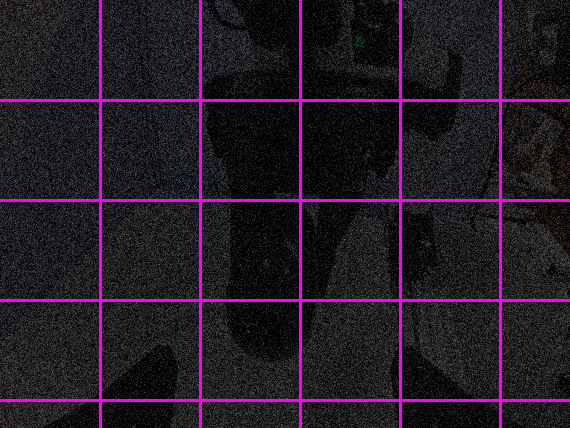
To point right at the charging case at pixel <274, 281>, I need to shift 0 centimeters left and 4 centimeters up.
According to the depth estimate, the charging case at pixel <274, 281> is 7 centimeters from the camera.
